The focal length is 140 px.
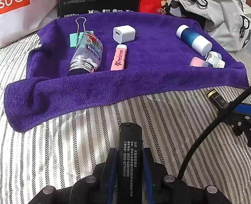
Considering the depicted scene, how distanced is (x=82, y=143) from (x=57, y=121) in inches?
1.56

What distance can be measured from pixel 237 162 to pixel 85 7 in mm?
436

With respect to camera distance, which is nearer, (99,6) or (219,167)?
(219,167)

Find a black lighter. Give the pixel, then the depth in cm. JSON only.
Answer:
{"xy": [129, 159], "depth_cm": 10.9}

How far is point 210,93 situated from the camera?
176 millimetres

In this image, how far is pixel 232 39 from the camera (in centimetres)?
26.9

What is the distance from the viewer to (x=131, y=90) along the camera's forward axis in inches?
5.96

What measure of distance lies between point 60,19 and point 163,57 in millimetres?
218

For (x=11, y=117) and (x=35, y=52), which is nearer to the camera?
(x=11, y=117)

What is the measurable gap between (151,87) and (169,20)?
23.8 cm

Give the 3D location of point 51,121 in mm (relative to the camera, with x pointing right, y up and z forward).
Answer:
(-80, -20, 138)

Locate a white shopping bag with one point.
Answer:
(9, 0)

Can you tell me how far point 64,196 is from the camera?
6.4 centimetres

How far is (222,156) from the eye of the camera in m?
0.13

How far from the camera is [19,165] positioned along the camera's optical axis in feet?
0.34

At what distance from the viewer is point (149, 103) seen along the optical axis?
0.16 metres

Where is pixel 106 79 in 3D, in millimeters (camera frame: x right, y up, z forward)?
(-18, 22, 135)

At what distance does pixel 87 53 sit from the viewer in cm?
15.5

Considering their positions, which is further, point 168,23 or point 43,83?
point 168,23
